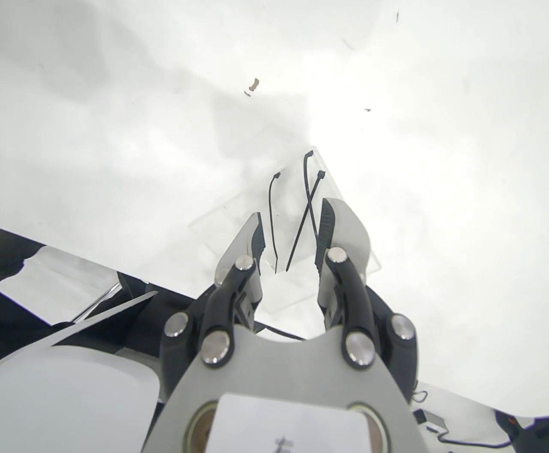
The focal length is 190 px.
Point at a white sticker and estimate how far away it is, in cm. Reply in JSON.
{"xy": [246, 424], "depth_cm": 4.4}
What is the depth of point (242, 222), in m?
0.159
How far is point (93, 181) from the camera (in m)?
0.152
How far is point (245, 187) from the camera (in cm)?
14.8
